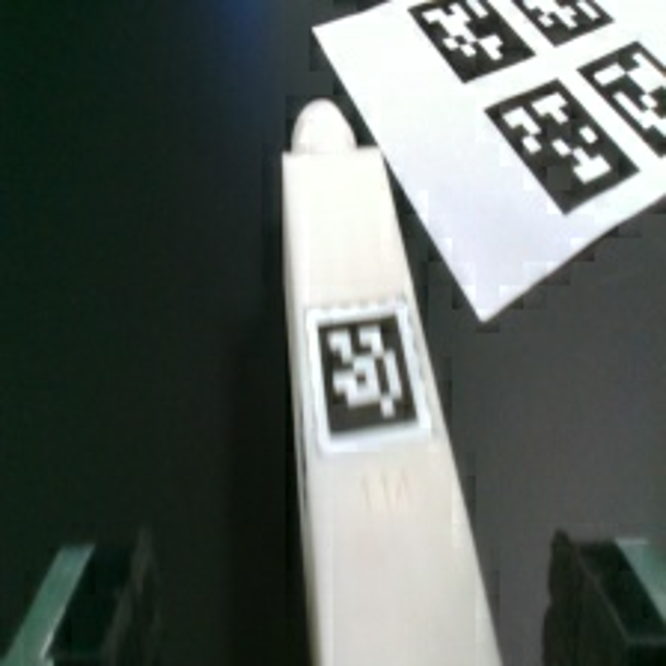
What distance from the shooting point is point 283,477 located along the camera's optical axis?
0.133 metres

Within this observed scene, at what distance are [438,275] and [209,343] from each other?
0.267ft

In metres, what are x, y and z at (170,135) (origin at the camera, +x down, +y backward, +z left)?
(-0.046, -0.200, 0.071)

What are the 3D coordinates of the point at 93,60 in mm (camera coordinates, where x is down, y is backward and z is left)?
(-71, -222, 115)

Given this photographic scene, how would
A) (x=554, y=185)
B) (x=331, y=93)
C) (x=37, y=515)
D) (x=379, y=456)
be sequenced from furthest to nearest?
(x=331, y=93)
(x=554, y=185)
(x=37, y=515)
(x=379, y=456)

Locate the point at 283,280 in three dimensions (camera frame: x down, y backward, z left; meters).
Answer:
(-0.009, -0.166, 0.019)

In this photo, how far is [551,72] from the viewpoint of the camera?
0.767ft

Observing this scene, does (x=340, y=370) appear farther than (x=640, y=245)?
No

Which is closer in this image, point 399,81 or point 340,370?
point 340,370

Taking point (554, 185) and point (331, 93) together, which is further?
point (331, 93)

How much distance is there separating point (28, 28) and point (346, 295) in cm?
20.9

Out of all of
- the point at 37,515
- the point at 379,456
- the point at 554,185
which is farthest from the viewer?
the point at 554,185

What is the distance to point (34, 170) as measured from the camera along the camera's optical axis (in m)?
0.186

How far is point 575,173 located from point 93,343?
0.618 feet

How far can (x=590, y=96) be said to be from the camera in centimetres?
22.6

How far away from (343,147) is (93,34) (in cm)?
15.4

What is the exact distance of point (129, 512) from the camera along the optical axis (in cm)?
12.7

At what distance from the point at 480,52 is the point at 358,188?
0.135 m

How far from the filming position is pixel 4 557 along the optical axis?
12.1 centimetres

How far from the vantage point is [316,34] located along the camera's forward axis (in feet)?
0.791

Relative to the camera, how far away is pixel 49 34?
0.758 ft

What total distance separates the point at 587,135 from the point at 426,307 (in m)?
0.104

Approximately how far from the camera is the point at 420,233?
0.179 meters
